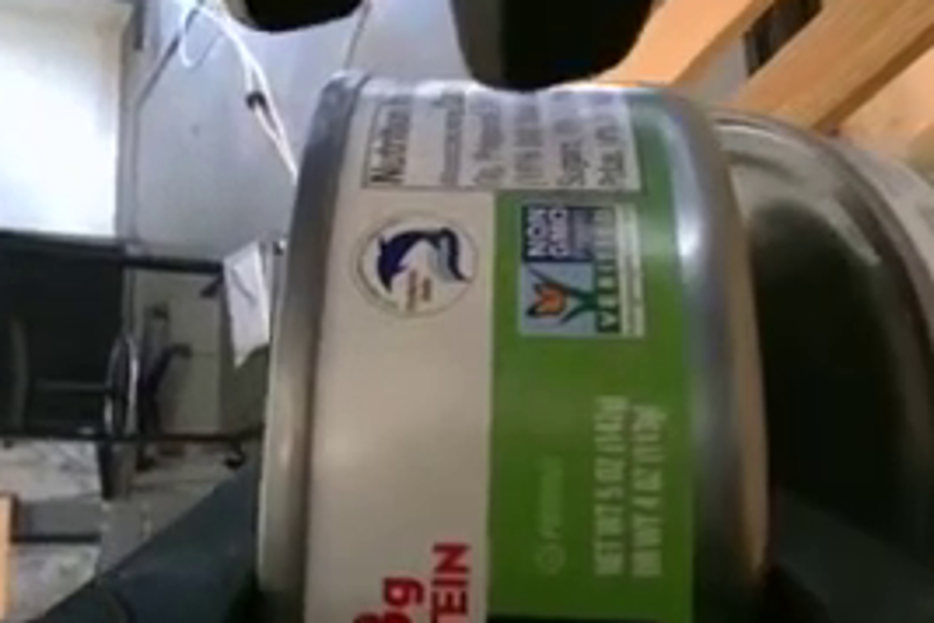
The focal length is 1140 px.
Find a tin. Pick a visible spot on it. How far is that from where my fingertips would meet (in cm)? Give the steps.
Where the fingertips would meet: pixel (496, 478), depth ≈ 11.0 cm
Tin: pixel (508, 509), depth ≈ 7.9 cm
Forward = object depth − fingertip depth = 7.9 − 11.0 = -3.1 cm
Right of the fingertips ≈ -0.2 cm
Down from the fingertips ≈ -0.3 cm
Distance = √(forward² + right² + down²) = √((-3.1)² + (-0.2)² + (-0.3)²) = 3.1 cm
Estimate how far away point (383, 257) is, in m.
0.09
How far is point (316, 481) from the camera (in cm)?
7.9
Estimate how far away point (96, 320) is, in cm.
355.3
